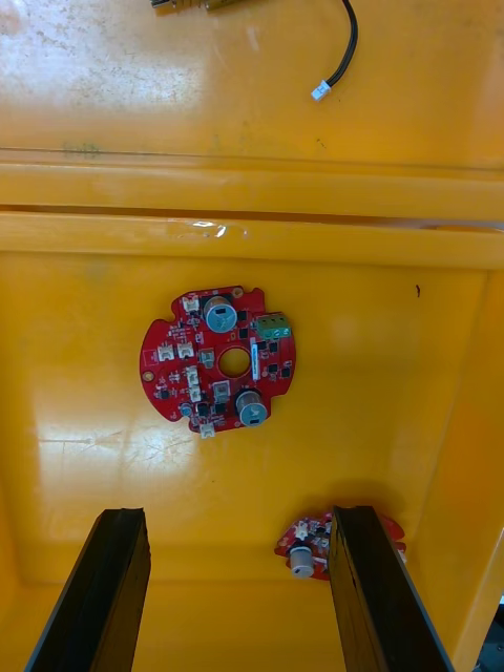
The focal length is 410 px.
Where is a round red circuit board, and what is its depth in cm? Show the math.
Position in the image: (181, 368)
Edge pixels: (142, 379), (293, 340)
Size in the image = √((293 - 142)² + (379 - 340)²) = 156 px
Physical size ≈ 9.0 cm
Distance from the camera = focal length · physical size / size in the image = 410 · 9.0 / 156 = 23.7 cm
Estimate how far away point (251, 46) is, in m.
0.19
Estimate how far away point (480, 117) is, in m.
0.21
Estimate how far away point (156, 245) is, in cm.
16.1
